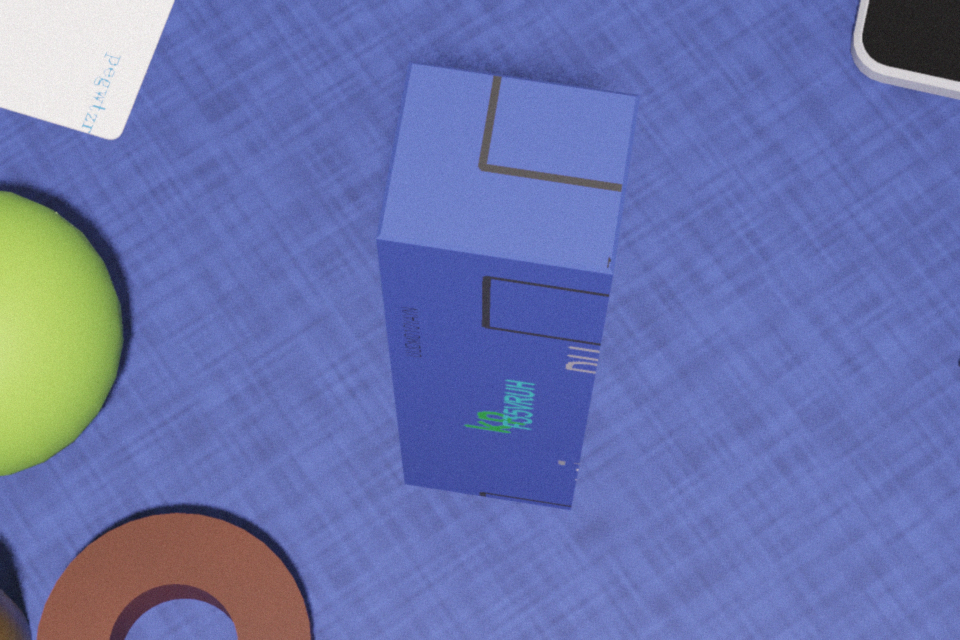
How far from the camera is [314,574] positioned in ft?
1.902

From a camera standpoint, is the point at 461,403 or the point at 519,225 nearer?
the point at 519,225

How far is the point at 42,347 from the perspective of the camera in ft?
1.760

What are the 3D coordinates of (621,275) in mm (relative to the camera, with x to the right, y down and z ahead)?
(38, -12, 606)

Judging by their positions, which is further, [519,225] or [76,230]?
[76,230]

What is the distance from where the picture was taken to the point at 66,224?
1.834ft

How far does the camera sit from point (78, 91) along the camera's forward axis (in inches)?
24.45

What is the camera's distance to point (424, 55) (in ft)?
2.053

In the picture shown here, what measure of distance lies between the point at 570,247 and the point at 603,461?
187mm

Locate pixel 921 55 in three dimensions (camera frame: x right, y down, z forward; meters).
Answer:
(0.121, -0.073, 0.617)

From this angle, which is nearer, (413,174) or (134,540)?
(413,174)

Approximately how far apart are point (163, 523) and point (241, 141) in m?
0.114

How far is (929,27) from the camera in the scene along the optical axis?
620 mm

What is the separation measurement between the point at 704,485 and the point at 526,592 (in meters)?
0.055

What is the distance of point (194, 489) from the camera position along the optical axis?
587mm

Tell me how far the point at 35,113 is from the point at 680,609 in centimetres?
22.2

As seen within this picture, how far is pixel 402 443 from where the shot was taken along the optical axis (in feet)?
1.795
